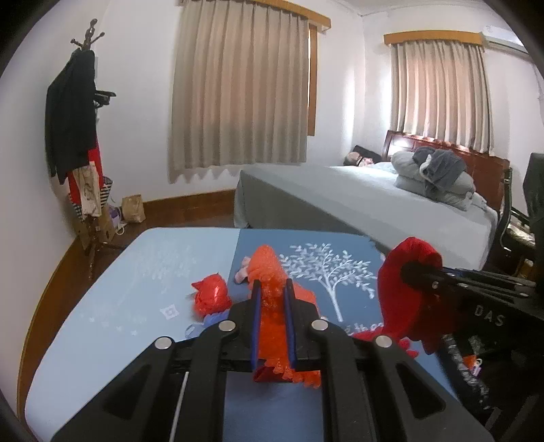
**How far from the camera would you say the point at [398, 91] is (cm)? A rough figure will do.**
190 centimetres, roughly.

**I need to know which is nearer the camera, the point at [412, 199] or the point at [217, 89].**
the point at [412, 199]

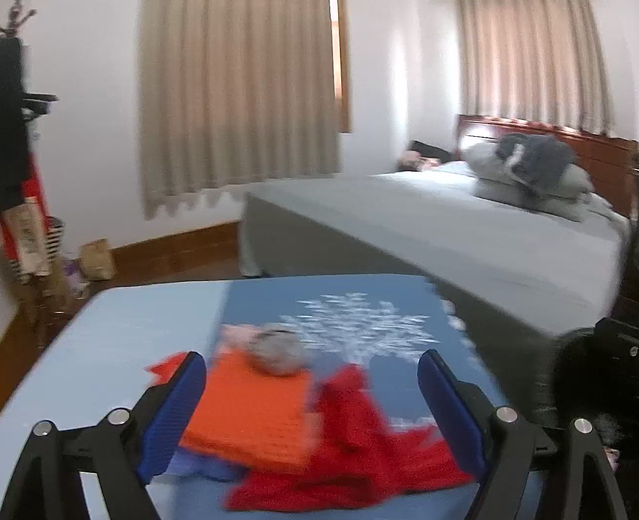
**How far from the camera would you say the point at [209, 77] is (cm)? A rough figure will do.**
166 centimetres, roughly.

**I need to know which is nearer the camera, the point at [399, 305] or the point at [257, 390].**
the point at [257, 390]

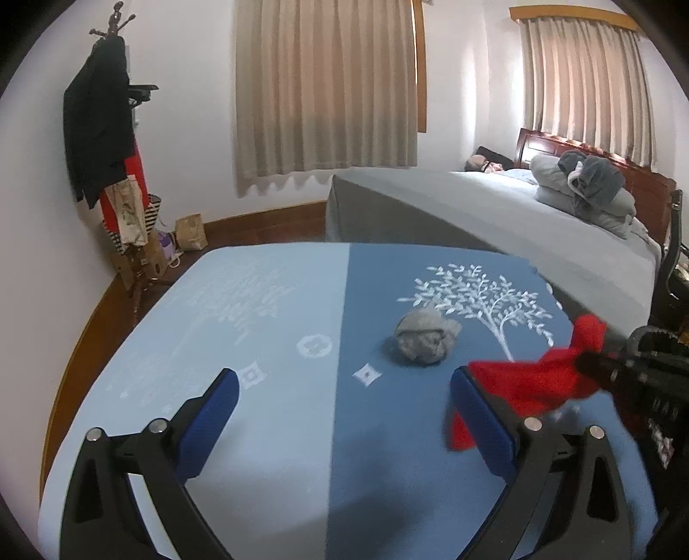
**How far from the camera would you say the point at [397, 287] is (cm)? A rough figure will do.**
33 centimetres, roughly.

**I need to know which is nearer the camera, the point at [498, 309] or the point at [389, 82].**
the point at [498, 309]

